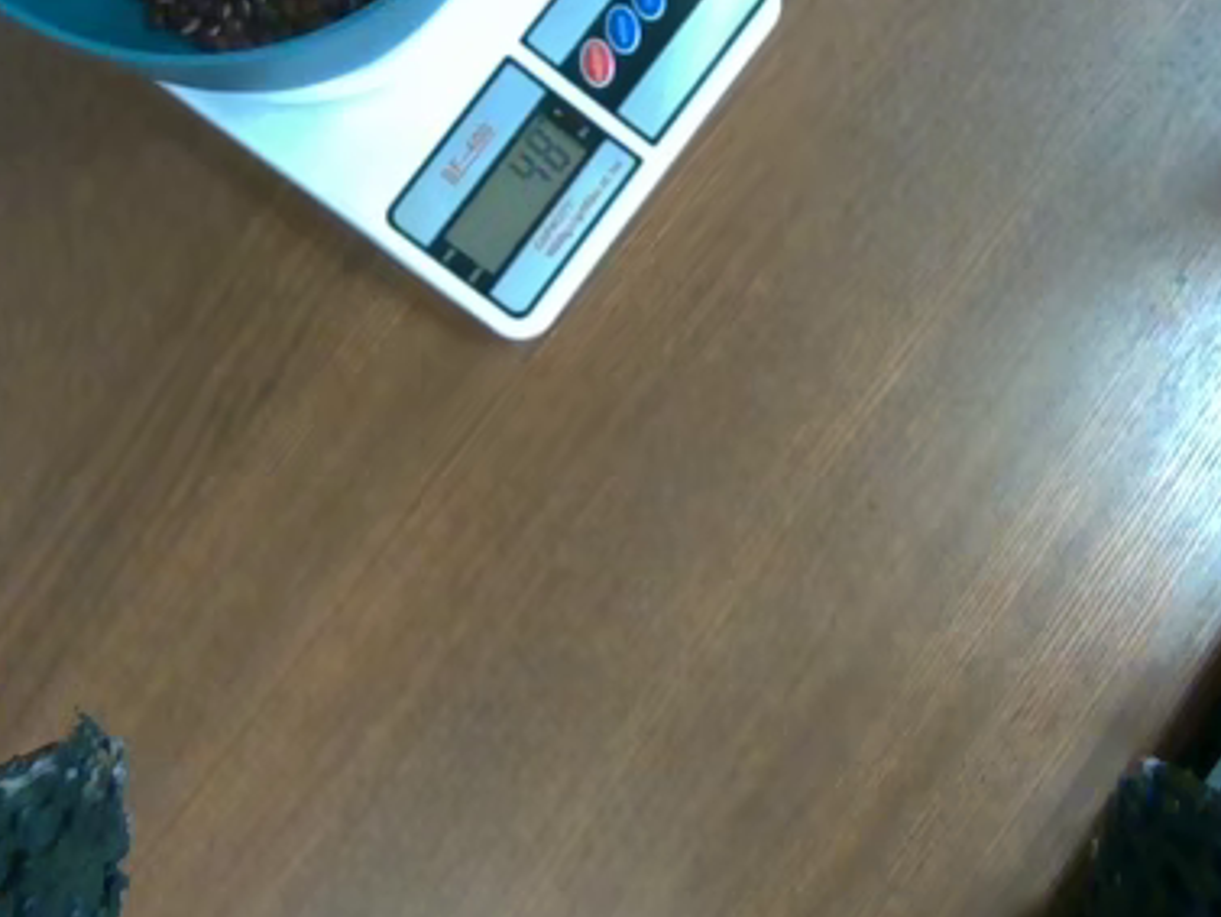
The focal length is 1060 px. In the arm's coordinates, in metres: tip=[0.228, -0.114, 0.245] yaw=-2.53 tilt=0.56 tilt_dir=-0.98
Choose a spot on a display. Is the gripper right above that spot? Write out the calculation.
Display: pixel (539, 166)
Spot straight below the gripper: (613, 618)
Offset right in the picture: about -0.026 m
Offset up in the picture: about 0.148 m
Picture right, in the arm's axes = (cos(yaw), sin(yaw)) = (cos(-2.53), sin(-2.53)) = (-0.819, -0.574)
Picture up, in the arm's axes = (-sin(yaw), cos(yaw)) = (0.574, -0.819)
Move = offset right * picture right + offset up * picture up = -0.026 * (-0.819, -0.574) + 0.148 * (0.574, -0.819) = (0.106, -0.106) m
Target = tip + move = (0.228, -0.114) + (0.106, -0.106) = (0.334, -0.220) m
Distance to move = sqrt(0.106^2 + (-0.106)^2) = 0.150 m
Lined up (within 0.02 m)? 0.150 >= 0.02, so no
